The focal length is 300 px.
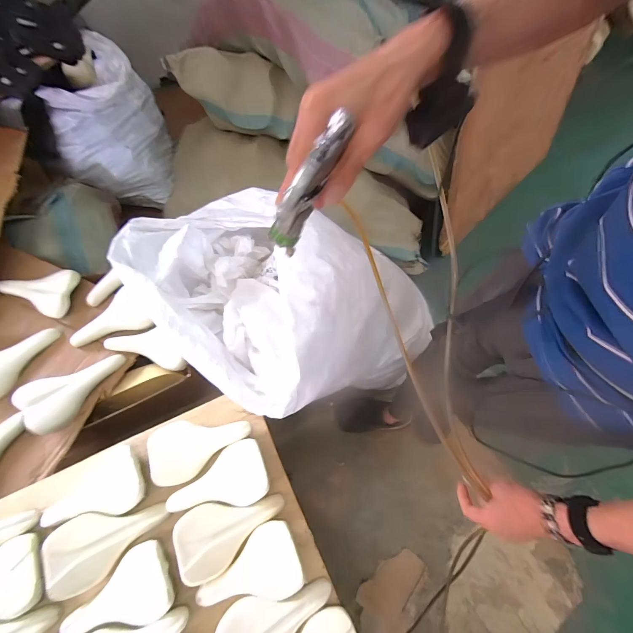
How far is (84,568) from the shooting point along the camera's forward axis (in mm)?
587

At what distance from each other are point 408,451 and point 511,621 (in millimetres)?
588

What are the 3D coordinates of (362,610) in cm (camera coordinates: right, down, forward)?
(14.5, 93.4, 95.7)

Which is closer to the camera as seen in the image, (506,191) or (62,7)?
(62,7)

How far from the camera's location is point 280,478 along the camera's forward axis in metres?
0.708

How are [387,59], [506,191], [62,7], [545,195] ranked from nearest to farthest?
[387,59] → [62,7] → [506,191] → [545,195]

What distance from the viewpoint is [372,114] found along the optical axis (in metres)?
0.240

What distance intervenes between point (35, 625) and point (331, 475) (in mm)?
789

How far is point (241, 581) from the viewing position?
0.601 meters

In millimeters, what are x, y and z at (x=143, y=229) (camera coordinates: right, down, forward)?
(-477, -239, 829)

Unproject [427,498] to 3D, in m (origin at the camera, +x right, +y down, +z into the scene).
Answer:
(0.413, 0.674, 1.115)

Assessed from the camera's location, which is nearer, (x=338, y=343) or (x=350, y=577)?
(x=338, y=343)

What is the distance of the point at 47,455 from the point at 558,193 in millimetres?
2751

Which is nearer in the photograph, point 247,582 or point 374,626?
point 247,582

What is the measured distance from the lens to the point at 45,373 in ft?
3.013

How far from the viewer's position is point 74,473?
0.689 meters

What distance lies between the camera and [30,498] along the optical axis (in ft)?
2.195

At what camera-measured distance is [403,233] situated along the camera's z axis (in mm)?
1246

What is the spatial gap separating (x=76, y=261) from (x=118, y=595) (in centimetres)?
107.6

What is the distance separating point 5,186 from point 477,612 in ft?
6.982

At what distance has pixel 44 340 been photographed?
3.043 feet

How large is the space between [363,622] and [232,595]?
62.3 cm

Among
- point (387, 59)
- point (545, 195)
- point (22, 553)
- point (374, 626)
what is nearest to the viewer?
point (387, 59)
